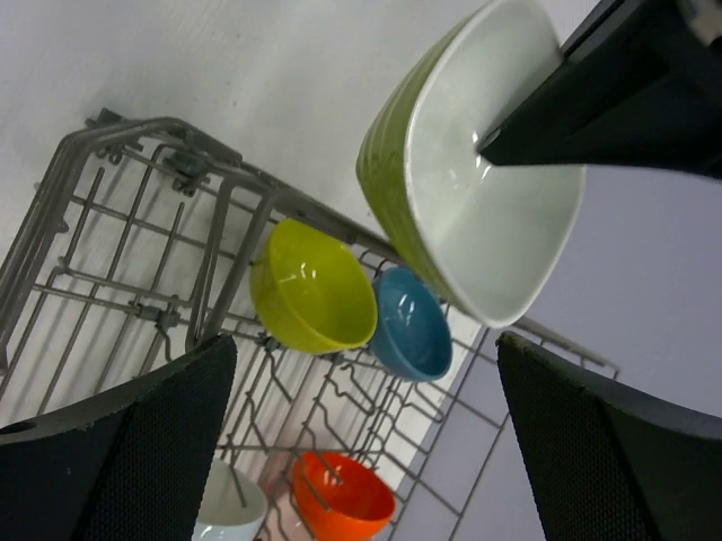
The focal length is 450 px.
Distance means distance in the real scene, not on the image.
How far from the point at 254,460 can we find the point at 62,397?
20.1cm

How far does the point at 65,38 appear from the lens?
0.273 m

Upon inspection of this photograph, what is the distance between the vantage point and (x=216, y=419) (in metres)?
0.130

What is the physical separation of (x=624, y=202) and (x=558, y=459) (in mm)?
678

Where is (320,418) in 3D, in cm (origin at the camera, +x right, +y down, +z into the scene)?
(-5.7, 16.3, 51.3)

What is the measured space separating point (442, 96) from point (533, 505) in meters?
0.602

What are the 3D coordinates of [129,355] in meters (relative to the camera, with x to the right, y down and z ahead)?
(-0.190, 0.062, 0.348)

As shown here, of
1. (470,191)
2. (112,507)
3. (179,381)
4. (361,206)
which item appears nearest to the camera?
(112,507)

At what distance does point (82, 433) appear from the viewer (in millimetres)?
71

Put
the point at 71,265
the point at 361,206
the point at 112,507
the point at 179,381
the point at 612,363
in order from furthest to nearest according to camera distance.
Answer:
the point at 612,363
the point at 361,206
the point at 71,265
the point at 179,381
the point at 112,507

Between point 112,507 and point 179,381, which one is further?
point 179,381

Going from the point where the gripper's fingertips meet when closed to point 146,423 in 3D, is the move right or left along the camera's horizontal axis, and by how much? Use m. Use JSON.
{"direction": "left", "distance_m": 0.044}

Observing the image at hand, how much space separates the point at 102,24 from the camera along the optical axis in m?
0.282

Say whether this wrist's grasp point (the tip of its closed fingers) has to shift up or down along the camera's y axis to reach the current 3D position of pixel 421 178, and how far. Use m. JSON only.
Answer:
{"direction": "up", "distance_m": 0.057}

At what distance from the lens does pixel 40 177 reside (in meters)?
0.284

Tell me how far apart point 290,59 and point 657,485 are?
38.9cm

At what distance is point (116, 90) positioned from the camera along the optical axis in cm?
29.8

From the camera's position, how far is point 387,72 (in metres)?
0.438

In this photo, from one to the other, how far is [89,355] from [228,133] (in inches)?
7.91

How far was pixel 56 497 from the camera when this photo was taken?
0.211 ft

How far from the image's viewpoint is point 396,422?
608 millimetres

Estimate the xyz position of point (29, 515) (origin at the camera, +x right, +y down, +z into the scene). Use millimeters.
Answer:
(-47, 33, 61)

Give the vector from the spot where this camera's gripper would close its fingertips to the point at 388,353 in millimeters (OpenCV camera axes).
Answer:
(18, 50, 251)

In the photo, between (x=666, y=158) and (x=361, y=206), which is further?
(x=361, y=206)

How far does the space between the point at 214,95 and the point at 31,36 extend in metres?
0.114

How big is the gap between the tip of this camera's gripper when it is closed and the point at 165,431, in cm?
7.0

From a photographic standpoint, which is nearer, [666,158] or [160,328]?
[666,158]
